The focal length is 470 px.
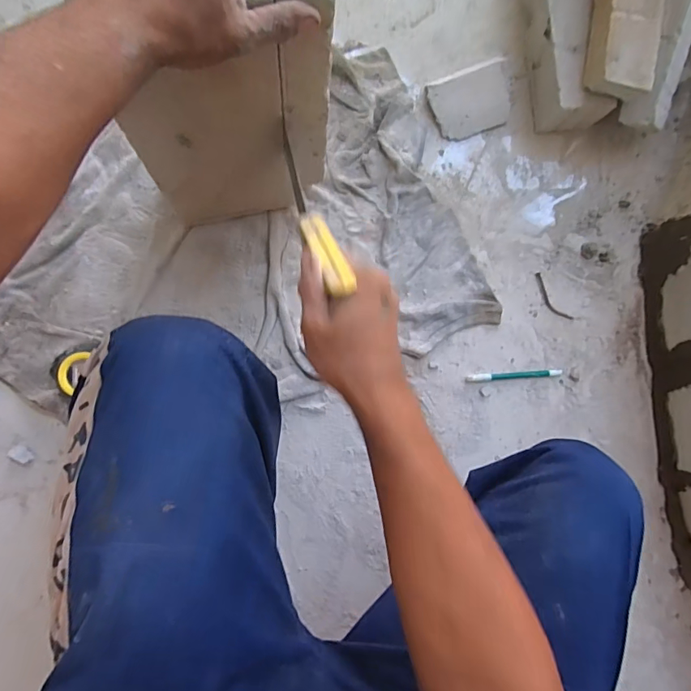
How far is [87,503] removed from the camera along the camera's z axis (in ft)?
1.16

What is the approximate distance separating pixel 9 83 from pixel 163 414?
230 mm

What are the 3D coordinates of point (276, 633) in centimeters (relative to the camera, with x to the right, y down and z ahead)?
(-6.4, 26.6, 42.9)

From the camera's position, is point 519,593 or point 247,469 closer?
point 519,593

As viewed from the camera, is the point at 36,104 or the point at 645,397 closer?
the point at 36,104

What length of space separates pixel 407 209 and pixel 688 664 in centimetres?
80.9

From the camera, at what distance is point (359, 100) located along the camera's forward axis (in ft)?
2.20

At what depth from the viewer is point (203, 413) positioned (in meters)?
0.38

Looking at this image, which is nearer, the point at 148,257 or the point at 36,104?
the point at 36,104

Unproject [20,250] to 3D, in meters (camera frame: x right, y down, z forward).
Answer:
(-0.160, -0.047, 0.230)

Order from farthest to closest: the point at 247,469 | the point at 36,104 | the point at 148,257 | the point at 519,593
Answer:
the point at 148,257 → the point at 247,469 → the point at 519,593 → the point at 36,104

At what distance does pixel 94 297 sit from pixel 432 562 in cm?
54.7

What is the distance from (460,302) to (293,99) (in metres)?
0.36

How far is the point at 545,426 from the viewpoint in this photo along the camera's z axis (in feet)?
2.30

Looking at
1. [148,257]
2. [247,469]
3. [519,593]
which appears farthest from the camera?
[148,257]

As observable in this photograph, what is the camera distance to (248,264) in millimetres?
653

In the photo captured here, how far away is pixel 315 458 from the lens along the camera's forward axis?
26.34 inches

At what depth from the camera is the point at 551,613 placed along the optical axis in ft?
1.29

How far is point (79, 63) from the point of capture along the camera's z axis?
24.5 cm

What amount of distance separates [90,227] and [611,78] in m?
0.71

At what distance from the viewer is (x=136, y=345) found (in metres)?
0.38

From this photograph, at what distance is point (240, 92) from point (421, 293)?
36.7 cm

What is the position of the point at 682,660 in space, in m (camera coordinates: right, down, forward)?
(0.512, 0.479, 0.708)
